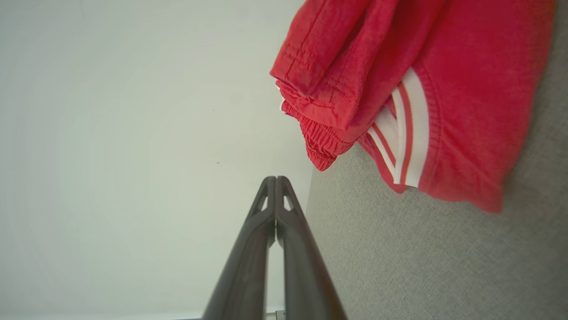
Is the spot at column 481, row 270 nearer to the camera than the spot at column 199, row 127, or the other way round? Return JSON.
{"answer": "spot at column 481, row 270"}
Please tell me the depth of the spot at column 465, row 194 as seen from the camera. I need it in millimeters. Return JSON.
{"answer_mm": 104}
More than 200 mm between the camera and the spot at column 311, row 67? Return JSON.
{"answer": false}
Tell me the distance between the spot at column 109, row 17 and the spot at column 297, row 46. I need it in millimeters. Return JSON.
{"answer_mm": 544}
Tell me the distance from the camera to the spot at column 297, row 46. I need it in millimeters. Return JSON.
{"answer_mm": 113}
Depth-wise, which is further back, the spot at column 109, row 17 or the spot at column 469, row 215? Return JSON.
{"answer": "spot at column 109, row 17"}
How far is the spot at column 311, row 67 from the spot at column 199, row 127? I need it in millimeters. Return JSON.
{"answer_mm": 514}
